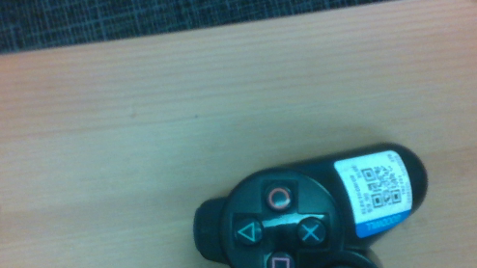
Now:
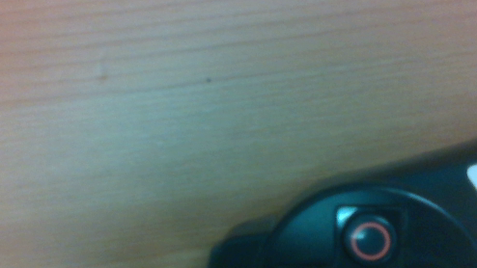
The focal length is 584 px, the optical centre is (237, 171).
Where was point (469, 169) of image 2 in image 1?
[335, 162]
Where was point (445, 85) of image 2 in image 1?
[337, 119]
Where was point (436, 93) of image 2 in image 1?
[332, 124]
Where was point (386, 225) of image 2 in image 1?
[287, 190]
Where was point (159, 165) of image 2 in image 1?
[167, 167]
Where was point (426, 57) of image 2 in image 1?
[325, 103]
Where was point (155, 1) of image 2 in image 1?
[165, 70]
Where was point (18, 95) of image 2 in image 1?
[83, 126]
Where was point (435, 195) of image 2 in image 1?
[315, 175]
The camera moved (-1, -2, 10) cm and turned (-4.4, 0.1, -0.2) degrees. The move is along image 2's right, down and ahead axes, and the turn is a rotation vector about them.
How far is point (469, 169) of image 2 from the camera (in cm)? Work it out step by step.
In image 1: (335, 162)
Lens distortion: small
Without the rotation = (335, 162) rotated by (4.4, -0.1, 0.2) degrees = (334, 117)
Parallax in x = 334 - 469 = -135 px
Pixels from centre = 334 - 237 = 97 px
Depth = (focal length · move right - pixels from centre · move ahead) / parallax = (584 · (-1) - 97 · 10) / (-135) = (-584 - 970) / (-135) = -1554 / (-135) = 11.5 cm
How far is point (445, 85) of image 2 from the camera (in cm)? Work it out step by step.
In image 1: (337, 119)
Lens distortion: small
Without the rotation = (337, 119) rotated by (4.4, -0.1, 0.2) degrees = (337, 74)
Parallax in x = 337 - 445 = -108 px
Pixels from centre = 337 - 237 = 100 px
Depth = (focal length · move right - pixels from centre · move ahead) / parallax = (584 · (-1) - 100 · 10) / (-108) = (-584 - 1000) / (-108) = -1584 / (-108) = 14.7 cm
